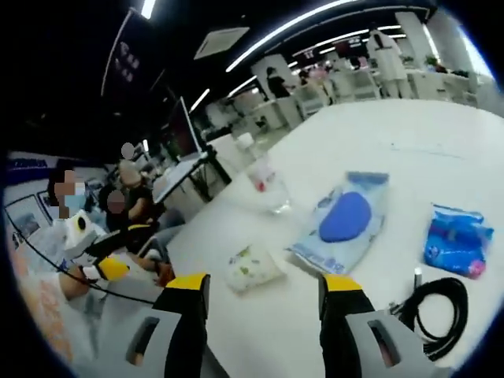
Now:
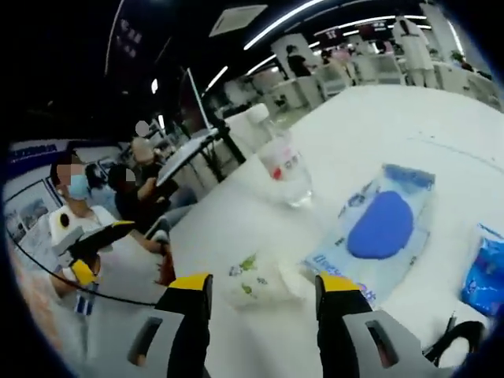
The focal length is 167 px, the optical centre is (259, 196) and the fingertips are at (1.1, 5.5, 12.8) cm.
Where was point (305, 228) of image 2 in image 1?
[286, 227]
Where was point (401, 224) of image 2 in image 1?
[361, 214]
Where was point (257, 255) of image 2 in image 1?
[250, 244]
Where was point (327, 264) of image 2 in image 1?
[304, 248]
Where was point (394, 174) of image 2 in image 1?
[354, 178]
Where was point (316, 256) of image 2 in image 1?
[295, 244]
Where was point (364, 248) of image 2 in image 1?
[332, 235]
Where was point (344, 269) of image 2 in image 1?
[318, 251]
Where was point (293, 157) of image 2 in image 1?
[273, 173]
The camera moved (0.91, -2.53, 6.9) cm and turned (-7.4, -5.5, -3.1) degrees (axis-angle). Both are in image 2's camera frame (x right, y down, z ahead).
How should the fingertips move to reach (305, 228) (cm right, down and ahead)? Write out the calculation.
Same point in image 1: (286, 227)
Lens distortion: small
Corrected for the turn = (286, 227) rotated by (7.4, 5.5, 3.1) degrees = (301, 207)
Shift in y = 207 − 228 = -21 px
Pixels from centre = 207 − 196 = 11 px
Depth = (focal length × move down − pixels from centre × move ahead) / shift = (167 × (-2.53) − 11 × 6.9) / (-21) = (-422.51 − 75.9) / (-21) = -498.41 / (-21) = 23.7 cm
Right of the camera ≈ 6.8 cm
Down from the camera ≈ 4.7 cm
Offset = (right, down, depth) − fingertips = (6.8, 4.7, 23.7) − (1.1, 5.5, 12.8) = (5.7, -0.8, 10.9) cm
Between the fingers? no
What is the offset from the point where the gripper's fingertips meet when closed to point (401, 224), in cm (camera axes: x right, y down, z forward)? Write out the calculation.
Same point in image 1: (361, 214)
Lens distortion: too large to triangulate
Depth ≈ 14.8 cm
Right of the camera ≈ 17.3 cm
Down from the camera ≈ 3.4 cm
Offset = (right, down, depth) − fingertips = (17.3, 3.4, 14.8) − (1.1, 5.5, 12.8) = (16.2, -2.1, 2.0) cm
Between the fingers? no
